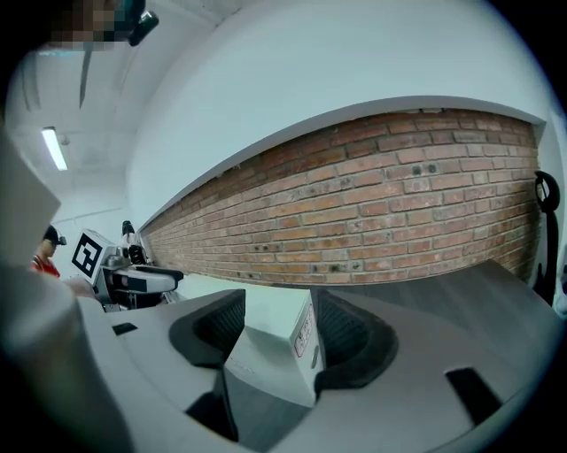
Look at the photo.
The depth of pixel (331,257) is 56.4 centimeters.
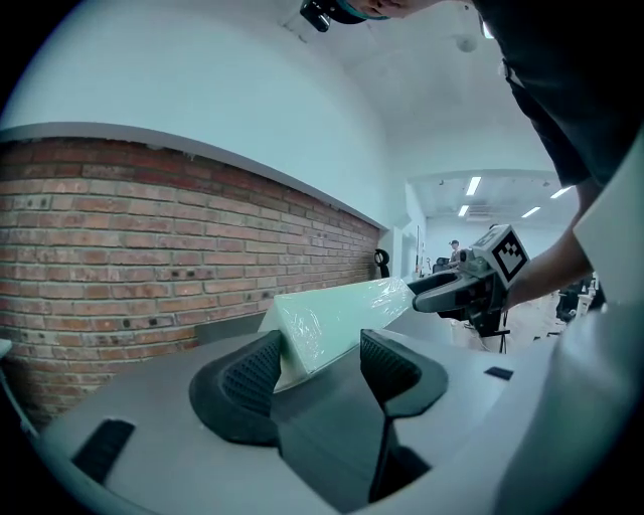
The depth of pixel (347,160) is 103.3 centimeters.
